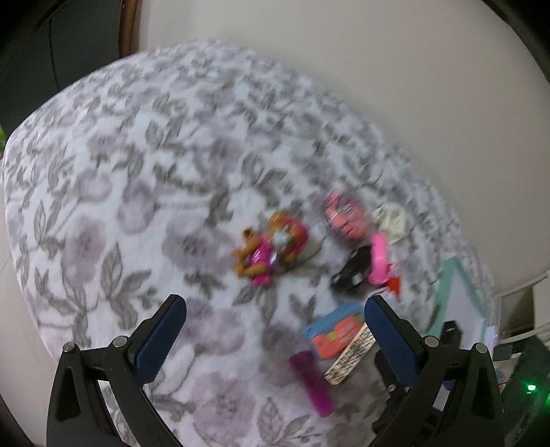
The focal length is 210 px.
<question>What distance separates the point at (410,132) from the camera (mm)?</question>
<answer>389</answer>
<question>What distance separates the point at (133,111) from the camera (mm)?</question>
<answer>235</answer>
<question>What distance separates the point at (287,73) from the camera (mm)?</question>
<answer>415</answer>
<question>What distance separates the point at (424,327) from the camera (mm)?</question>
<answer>239</answer>
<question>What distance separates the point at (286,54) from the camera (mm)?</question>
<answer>422</answer>
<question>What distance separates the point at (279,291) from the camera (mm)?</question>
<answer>201</answer>
